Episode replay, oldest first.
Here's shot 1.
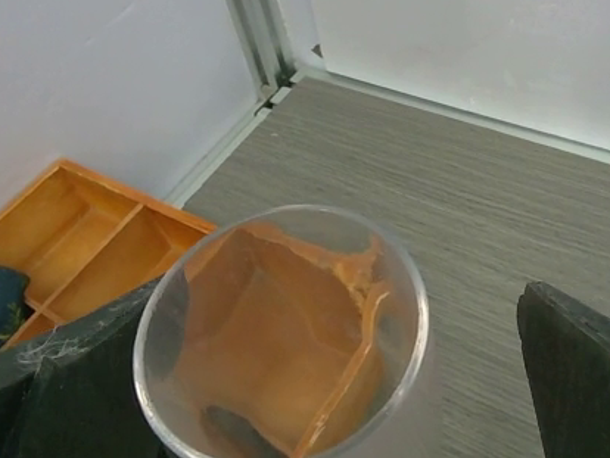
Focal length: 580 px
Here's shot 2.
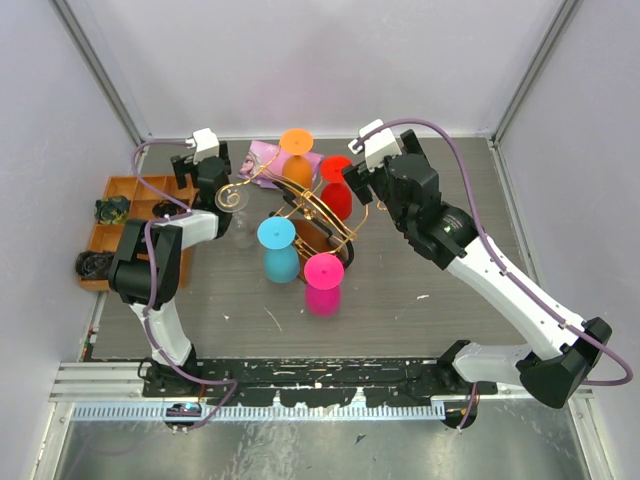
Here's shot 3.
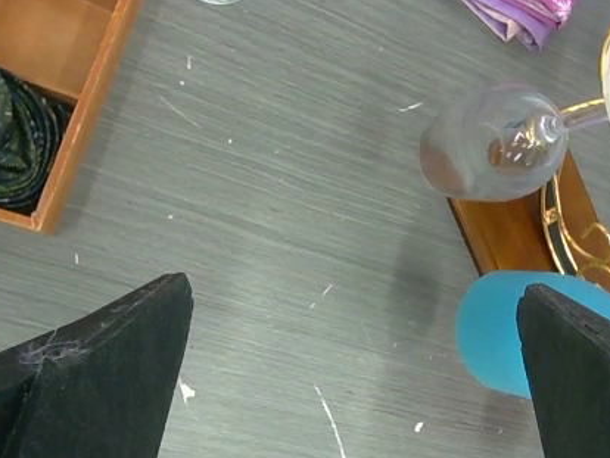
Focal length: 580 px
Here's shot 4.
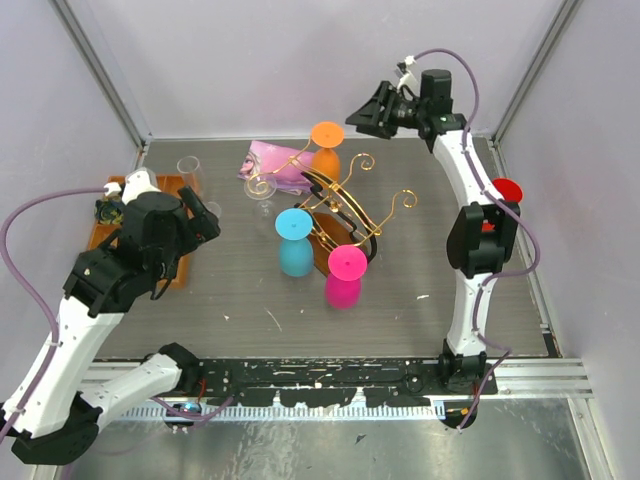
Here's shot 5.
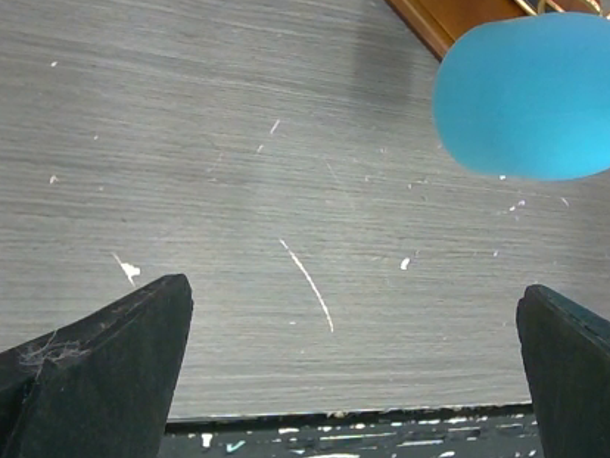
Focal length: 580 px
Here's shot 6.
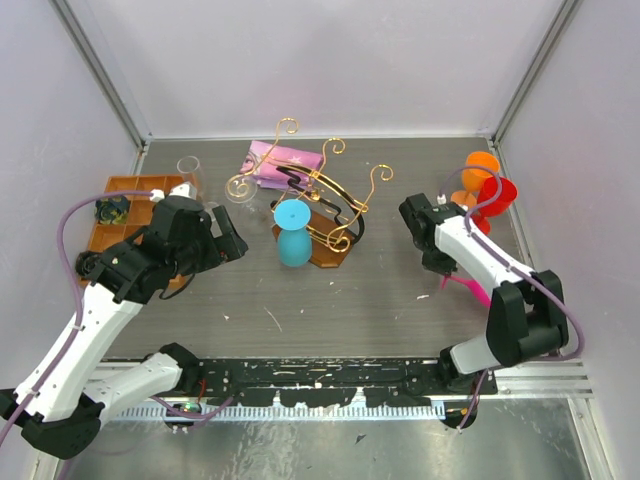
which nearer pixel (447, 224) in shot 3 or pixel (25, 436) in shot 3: Pixel (25, 436) in shot 3
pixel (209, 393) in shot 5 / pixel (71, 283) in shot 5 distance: 0.115 metres
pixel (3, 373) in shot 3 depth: 0.087 metres
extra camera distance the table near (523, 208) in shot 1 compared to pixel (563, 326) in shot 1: 0.242 metres
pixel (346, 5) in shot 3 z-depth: 0.487 metres
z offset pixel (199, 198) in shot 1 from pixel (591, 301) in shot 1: 0.117 metres
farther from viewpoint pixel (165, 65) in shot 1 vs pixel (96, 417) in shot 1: Pixel (165, 65) in shot 1
